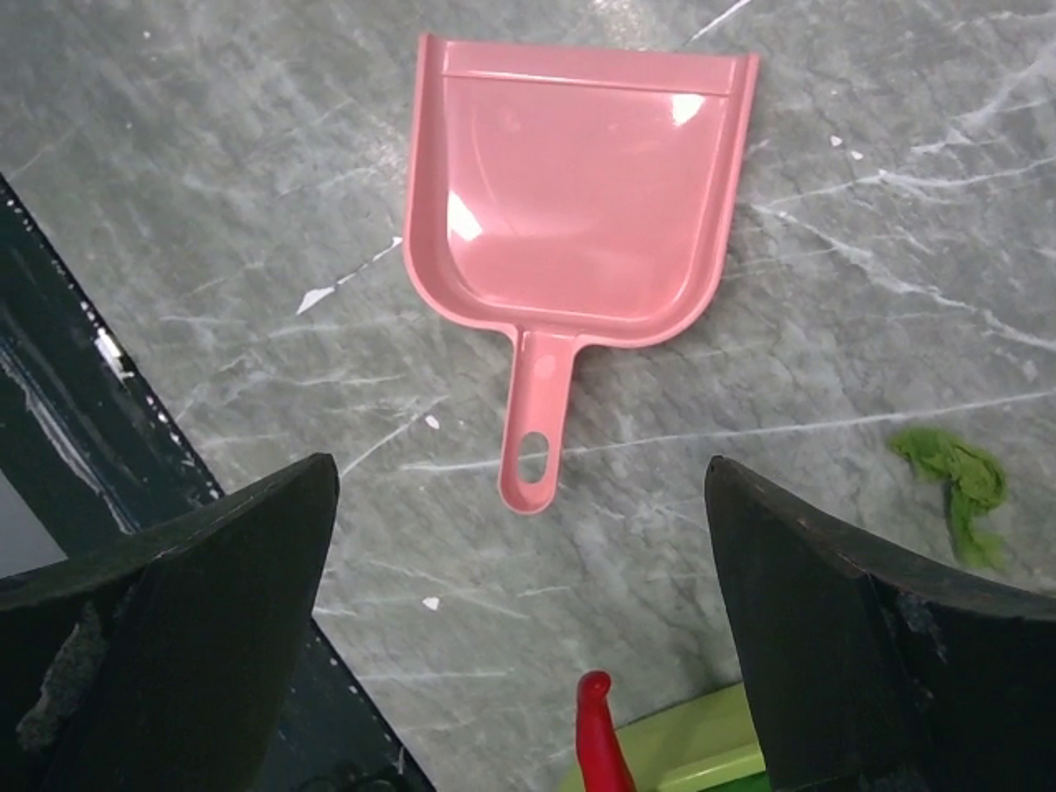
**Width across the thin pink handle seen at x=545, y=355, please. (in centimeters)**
2.5 centimeters

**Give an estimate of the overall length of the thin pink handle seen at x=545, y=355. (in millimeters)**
My estimate is 81 millimeters.

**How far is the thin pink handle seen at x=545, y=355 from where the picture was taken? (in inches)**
Close to 11.2 inches.

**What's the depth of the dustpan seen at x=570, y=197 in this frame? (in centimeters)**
29.7 centimeters, roughly.

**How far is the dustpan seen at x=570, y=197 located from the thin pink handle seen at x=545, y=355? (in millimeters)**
About 75 millimeters.

